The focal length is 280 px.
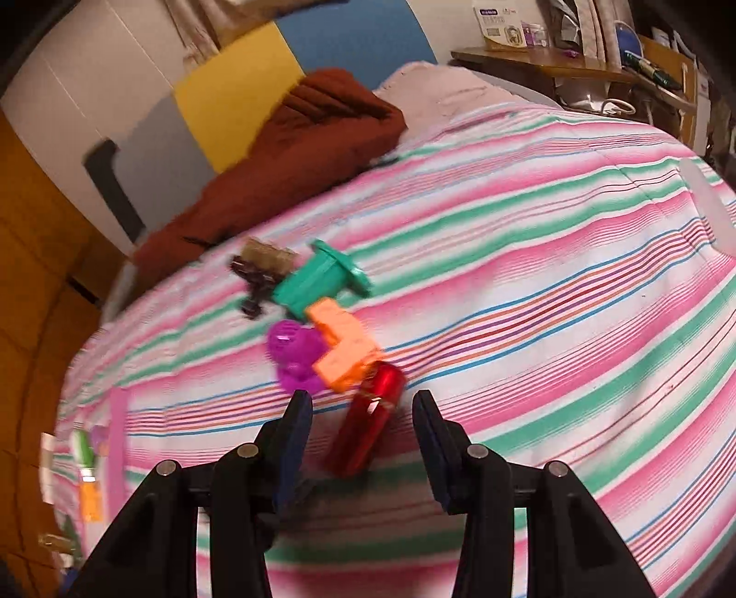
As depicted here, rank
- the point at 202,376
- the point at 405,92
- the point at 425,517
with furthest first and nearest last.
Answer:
the point at 405,92 > the point at 202,376 > the point at 425,517

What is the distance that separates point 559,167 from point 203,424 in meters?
0.433

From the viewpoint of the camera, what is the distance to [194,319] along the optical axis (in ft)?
0.956

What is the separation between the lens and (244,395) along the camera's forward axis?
0.210m

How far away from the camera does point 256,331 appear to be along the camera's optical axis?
0.240 metres

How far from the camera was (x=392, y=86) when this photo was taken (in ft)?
1.642

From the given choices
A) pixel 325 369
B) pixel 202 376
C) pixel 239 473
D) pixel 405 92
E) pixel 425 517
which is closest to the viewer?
pixel 239 473

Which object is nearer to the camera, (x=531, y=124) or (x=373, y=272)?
(x=373, y=272)

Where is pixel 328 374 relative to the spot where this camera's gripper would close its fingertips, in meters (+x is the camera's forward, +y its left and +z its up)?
(0.044, 0.022, 0.004)

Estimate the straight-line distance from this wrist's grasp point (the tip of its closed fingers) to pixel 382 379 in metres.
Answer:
0.028

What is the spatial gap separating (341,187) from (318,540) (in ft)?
1.129

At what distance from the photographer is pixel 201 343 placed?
0.263 m

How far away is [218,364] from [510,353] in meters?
0.240

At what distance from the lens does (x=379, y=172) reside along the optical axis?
30.1cm

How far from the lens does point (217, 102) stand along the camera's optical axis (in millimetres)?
555

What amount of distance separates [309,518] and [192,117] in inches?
38.37

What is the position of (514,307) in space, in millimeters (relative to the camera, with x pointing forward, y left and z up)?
(170, -102, 9)

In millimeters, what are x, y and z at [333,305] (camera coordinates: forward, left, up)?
(201, 20, 11)

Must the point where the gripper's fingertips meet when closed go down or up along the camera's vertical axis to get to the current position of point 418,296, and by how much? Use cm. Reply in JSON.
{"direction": "up", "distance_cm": 5.5}

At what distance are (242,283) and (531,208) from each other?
0.297 meters

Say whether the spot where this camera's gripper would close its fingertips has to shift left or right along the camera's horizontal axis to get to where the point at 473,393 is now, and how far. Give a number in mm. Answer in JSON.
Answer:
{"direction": "right", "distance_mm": 64}

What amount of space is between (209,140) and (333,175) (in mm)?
663

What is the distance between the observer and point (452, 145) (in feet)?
0.946

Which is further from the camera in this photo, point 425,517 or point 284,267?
point 284,267

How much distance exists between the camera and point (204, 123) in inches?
23.21

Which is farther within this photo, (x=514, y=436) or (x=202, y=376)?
(x=202, y=376)

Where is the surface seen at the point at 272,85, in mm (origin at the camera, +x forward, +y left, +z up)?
(551, 249, 656)
